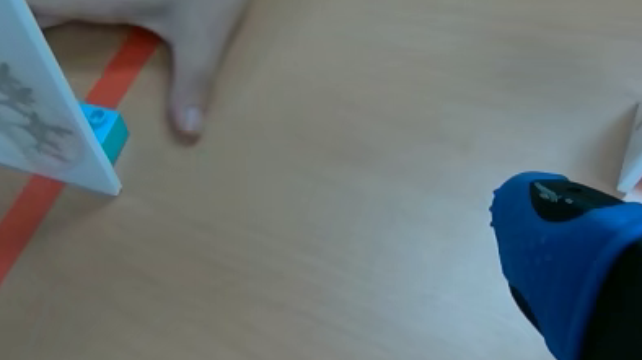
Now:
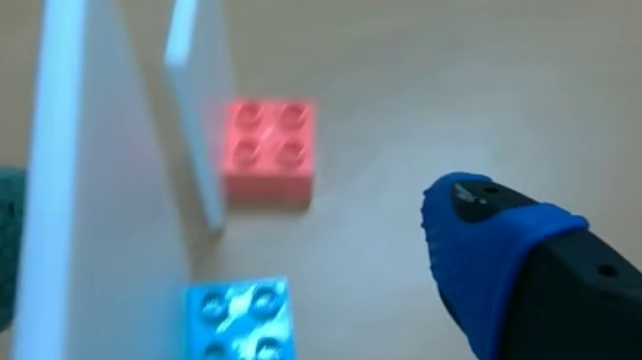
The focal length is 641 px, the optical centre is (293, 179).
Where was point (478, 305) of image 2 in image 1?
on the gripper
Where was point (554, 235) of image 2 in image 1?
on the gripper
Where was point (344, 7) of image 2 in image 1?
out of view
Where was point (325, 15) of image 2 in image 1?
out of view
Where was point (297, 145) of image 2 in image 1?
out of view
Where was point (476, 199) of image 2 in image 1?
on the gripper
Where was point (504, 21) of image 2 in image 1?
out of view
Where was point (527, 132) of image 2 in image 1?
out of view
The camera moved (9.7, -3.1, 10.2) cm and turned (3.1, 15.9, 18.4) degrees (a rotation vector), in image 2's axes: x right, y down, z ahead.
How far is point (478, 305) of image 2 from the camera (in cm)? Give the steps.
Same point in image 1: it moves with the camera, so can't triangulate
Estimated depth: about 10.8 cm
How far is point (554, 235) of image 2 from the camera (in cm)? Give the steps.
Same point in image 1: it moves with the camera, so can't triangulate
Estimated depth: about 9.4 cm
